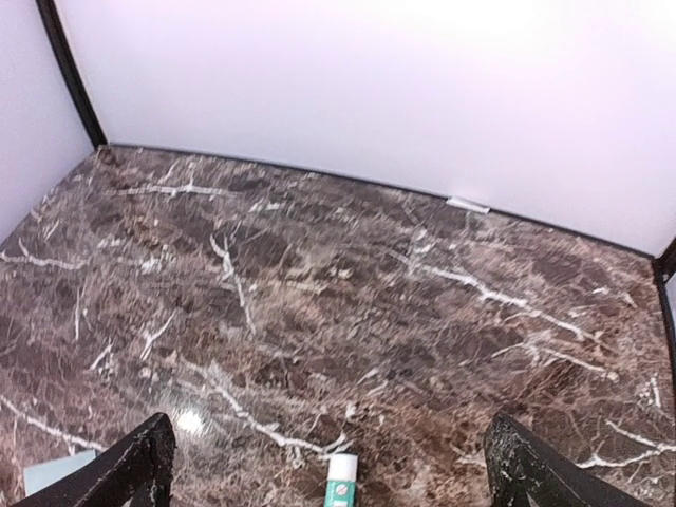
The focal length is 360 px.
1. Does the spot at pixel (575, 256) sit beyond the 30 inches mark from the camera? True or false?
false
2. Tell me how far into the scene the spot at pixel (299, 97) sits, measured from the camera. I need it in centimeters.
Estimated at 50.3 centimeters.
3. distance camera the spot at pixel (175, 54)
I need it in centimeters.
About 50.7 centimeters.
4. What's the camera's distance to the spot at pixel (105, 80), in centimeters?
Looks like 59.8 centimeters.
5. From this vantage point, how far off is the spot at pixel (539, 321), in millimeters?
It's about 367 millimeters away.
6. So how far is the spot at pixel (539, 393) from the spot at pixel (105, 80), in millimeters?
Somewhere around 898 millimeters.
